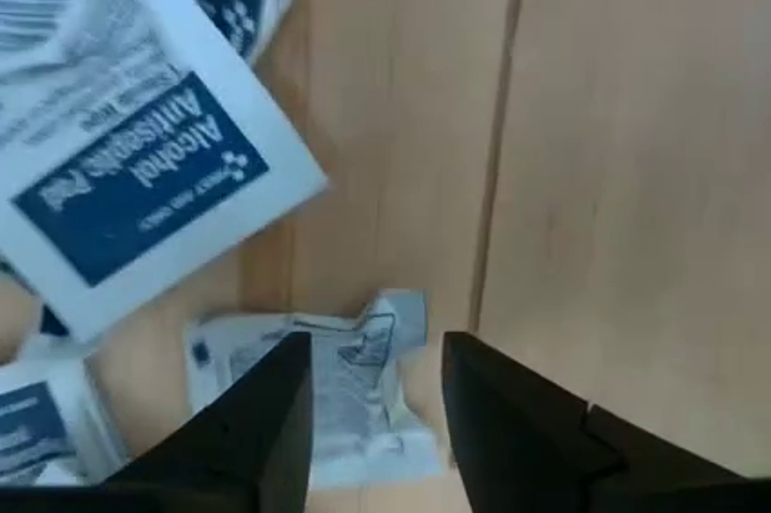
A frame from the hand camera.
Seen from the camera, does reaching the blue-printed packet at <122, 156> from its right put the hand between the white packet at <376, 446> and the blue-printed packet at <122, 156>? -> Yes
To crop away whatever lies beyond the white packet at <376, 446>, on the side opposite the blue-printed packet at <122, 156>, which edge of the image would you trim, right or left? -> Right
